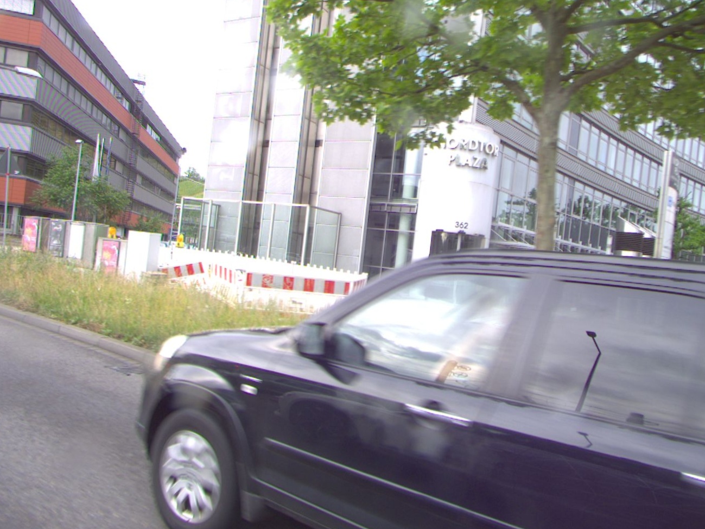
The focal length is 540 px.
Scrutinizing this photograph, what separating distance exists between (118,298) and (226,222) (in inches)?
686

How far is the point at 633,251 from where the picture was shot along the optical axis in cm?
2263

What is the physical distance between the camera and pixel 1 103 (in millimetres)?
45940

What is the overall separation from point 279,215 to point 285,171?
1963 millimetres

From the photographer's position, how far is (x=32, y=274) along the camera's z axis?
10.3 meters

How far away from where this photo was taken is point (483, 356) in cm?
365

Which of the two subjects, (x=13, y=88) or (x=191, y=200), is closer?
(x=191, y=200)

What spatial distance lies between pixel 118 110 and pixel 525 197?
56.5 meters

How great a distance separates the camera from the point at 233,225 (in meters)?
26.1

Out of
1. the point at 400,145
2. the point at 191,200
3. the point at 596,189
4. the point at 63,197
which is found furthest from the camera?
the point at 63,197

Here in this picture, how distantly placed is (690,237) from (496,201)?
46.8 feet

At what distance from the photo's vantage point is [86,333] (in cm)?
772

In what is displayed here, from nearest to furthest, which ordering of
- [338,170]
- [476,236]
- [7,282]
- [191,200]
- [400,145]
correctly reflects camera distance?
[400,145], [7,282], [476,236], [338,170], [191,200]

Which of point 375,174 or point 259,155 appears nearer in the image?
point 375,174

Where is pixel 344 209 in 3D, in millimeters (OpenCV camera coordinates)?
(-318, -2253, 22865)

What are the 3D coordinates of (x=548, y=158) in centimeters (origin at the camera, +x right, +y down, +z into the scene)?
(220, -114, 587)

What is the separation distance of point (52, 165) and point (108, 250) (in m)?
36.7

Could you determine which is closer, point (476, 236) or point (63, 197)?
point (476, 236)

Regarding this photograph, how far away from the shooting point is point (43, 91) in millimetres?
45055

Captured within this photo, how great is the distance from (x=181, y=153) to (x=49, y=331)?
45499 mm

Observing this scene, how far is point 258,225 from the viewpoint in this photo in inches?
1063

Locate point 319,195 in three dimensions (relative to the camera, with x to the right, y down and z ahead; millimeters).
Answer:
(-1416, -2901, 23535)

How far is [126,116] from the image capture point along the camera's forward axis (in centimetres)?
7013
